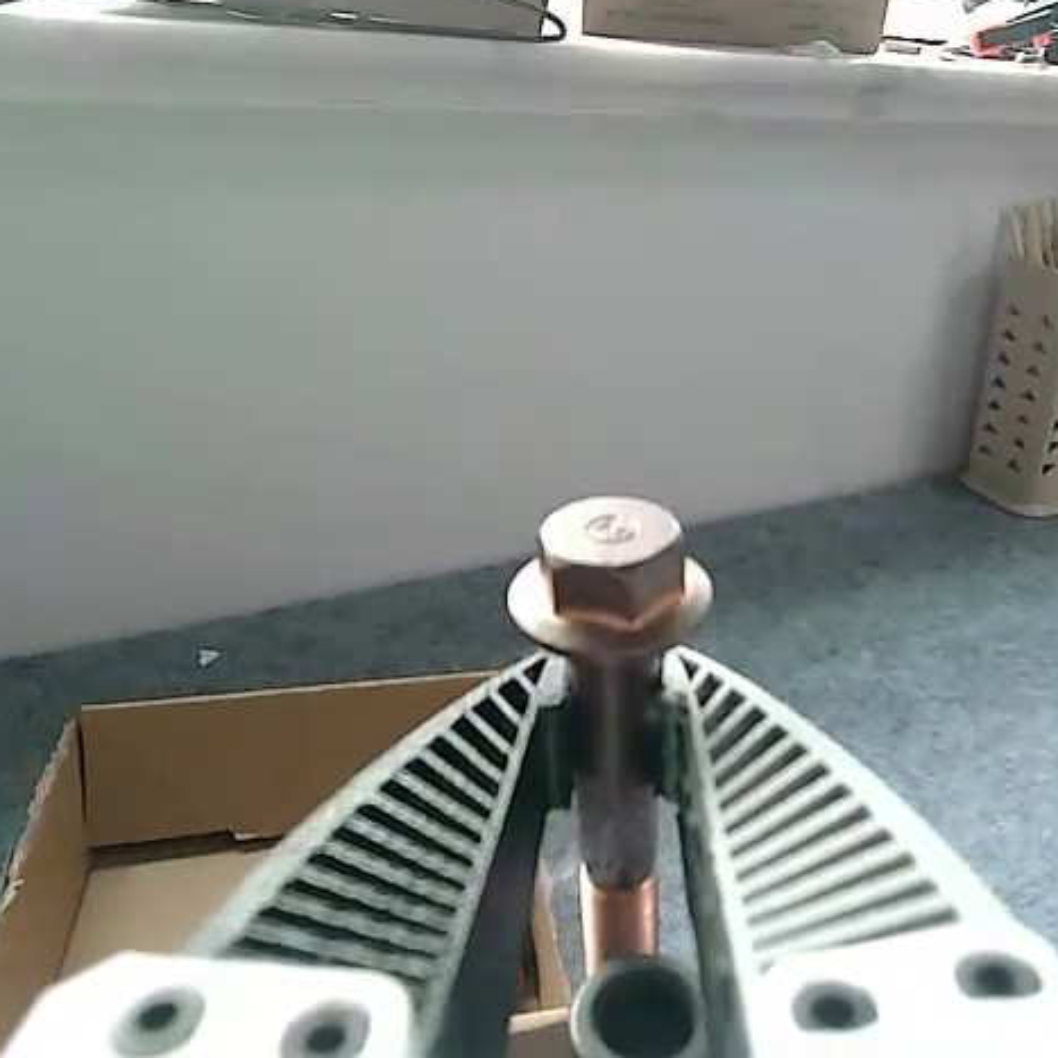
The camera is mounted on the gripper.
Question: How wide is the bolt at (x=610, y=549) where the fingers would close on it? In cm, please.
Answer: 1.6

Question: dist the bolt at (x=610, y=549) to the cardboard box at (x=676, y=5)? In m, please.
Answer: 0.489

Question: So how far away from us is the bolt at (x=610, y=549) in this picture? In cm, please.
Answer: 11.1

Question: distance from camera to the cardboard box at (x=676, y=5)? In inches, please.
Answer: 20.6

